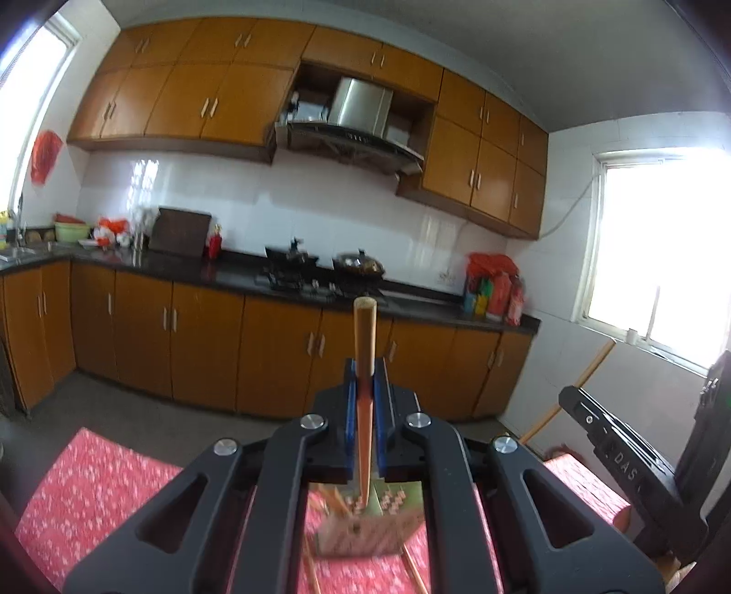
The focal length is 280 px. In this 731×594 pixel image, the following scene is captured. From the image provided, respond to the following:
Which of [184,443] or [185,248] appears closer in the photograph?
[184,443]

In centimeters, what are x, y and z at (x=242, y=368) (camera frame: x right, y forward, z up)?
(-62.3, 131.0, -36.1)

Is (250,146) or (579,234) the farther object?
(579,234)

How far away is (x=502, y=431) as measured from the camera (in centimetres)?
180.9

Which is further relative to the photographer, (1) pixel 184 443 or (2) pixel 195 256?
(2) pixel 195 256

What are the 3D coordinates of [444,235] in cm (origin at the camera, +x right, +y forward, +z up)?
(61.9, 208.9, 49.3)

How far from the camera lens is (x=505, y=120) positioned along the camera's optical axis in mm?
1624

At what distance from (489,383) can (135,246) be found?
103.00 inches

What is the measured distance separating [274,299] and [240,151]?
3.072 feet

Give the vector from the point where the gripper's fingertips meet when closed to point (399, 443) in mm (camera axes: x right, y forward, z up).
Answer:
(10, -57, -8)

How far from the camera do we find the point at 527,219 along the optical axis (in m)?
1.846

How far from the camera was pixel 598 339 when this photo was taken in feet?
4.297

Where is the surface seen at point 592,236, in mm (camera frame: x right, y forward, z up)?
(1594, 1447, 433)

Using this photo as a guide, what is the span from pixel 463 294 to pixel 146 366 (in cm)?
223.1

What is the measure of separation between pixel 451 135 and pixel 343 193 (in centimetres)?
83.8

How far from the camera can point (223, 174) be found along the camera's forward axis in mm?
1575

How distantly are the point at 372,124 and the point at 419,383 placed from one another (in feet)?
5.228

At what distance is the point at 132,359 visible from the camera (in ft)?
3.667

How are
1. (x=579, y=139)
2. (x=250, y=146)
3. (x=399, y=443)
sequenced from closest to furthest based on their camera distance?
1. (x=399, y=443)
2. (x=250, y=146)
3. (x=579, y=139)

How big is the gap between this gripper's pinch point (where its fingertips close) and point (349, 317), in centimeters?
128.1

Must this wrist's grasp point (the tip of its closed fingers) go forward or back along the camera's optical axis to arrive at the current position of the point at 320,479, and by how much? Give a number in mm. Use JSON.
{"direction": "back", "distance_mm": 66}

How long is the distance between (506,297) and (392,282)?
34.21 inches

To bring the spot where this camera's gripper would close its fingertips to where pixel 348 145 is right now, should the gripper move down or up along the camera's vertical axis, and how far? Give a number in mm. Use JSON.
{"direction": "up", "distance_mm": 886}

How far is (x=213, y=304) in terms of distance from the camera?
1203 millimetres

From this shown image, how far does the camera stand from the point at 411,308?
65.31 inches

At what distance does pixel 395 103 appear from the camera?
1.618 metres

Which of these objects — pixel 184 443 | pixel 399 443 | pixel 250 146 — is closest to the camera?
pixel 399 443
